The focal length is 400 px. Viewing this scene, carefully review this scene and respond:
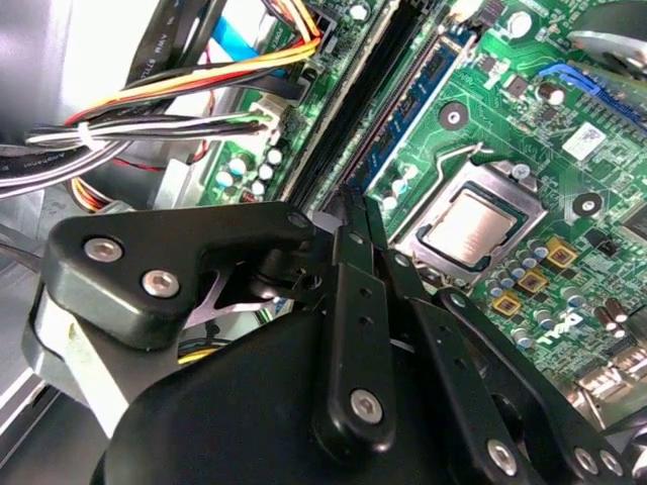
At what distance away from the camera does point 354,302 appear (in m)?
0.090

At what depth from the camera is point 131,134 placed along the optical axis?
131mm

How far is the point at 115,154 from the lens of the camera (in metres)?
0.145

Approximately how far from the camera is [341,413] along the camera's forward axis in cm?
6.2

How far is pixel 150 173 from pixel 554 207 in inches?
7.91

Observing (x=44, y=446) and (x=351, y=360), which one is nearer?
(x=351, y=360)

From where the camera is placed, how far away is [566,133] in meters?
0.164

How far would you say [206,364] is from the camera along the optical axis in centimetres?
6.8

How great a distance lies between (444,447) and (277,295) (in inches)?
2.28

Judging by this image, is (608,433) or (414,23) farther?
(608,433)

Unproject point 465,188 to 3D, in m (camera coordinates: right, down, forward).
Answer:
(0.063, -0.022, 0.177)

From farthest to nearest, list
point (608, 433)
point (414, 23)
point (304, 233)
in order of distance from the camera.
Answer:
point (608, 433)
point (414, 23)
point (304, 233)

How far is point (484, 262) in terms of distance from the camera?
0.641ft

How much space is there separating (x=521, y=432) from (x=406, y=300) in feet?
0.134

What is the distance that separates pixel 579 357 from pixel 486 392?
0.186 m

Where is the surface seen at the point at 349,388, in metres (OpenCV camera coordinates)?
(0.005, 0.025, 0.067)

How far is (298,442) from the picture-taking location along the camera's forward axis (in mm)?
62

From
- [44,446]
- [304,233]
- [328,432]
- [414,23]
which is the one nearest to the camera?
[328,432]

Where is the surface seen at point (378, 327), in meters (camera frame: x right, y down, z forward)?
(0.012, 0.019, 0.086)

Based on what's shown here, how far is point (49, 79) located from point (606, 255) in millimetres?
283

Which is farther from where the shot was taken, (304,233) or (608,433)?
(608,433)

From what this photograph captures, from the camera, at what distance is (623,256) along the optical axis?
189mm

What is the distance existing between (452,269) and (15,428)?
8.26 inches
